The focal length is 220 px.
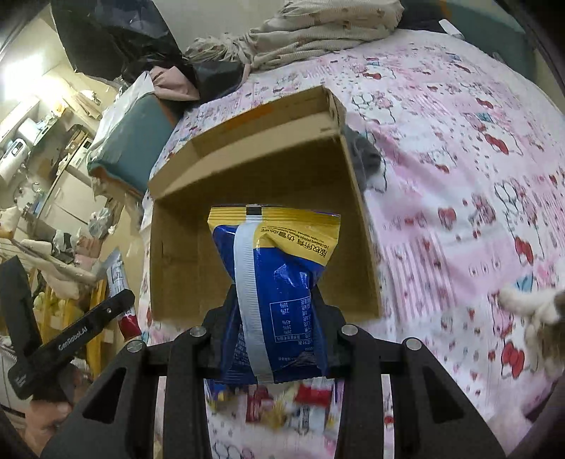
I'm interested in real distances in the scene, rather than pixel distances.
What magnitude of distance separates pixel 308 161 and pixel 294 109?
0.168 meters

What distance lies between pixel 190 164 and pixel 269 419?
0.448 metres

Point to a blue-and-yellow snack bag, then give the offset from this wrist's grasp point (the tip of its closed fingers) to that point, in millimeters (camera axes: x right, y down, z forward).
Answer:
(278,282), offset (1, -14, -29)

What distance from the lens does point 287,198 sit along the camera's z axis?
32.0 cm

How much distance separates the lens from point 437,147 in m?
0.262

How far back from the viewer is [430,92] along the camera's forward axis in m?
0.316

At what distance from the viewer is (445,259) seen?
0.208 metres

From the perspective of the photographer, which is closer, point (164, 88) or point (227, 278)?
point (227, 278)

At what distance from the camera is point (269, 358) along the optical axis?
9.9 cm

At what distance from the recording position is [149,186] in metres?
0.297

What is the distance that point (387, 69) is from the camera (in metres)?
0.400

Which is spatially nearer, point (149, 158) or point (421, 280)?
point (421, 280)

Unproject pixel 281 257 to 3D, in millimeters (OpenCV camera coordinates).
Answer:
(4, 11, 103)

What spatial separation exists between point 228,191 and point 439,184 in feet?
1.015

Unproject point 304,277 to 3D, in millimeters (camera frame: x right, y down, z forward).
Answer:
(15, 21, 104)

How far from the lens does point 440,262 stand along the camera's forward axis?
8.30 inches

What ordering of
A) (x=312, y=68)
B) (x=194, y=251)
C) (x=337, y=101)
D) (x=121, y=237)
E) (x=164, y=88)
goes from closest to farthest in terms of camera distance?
(x=337, y=101) < (x=194, y=251) < (x=312, y=68) < (x=164, y=88) < (x=121, y=237)

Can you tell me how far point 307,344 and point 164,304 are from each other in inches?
9.94
